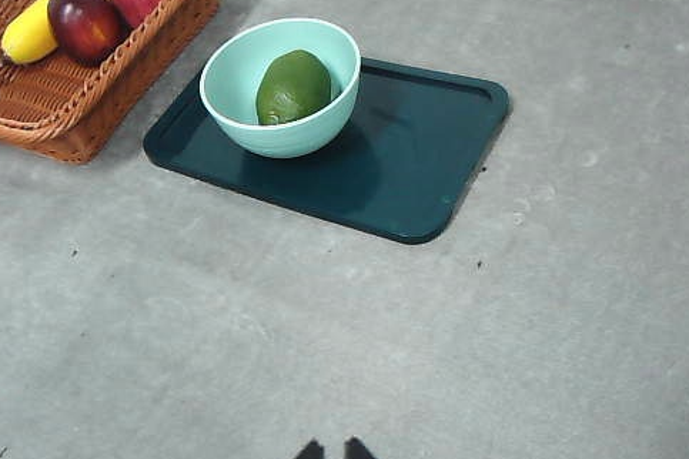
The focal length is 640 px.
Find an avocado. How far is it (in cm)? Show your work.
Position in the image: (293, 87)
Endpoints: (257, 92), (329, 80)
Span in the image = √((329 − 257)² + (92 − 80)²) = 73 px
Physical span ≈ 5.2 cm
Depth = focal length × physical span / span in the image = 640 × 5.2 / 73 = 45.6 cm
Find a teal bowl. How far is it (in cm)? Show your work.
Position in the image: (237, 107)
Endpoints: (200, 82), (357, 92)
Span in the image = √((357 − 200)² + (92 − 82)²) = 157 px
Physical span ≈ 11.3 cm
Depth = focal length × physical span / span in the image = 640 × 11.3 / 157 = 46.1 cm
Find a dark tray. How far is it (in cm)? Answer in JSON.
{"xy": [427, 160], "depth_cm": 47.7}
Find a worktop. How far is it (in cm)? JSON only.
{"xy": [605, 338], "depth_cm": 38.4}
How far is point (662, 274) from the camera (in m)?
0.400
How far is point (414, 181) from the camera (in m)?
0.467
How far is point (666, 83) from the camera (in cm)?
48.5
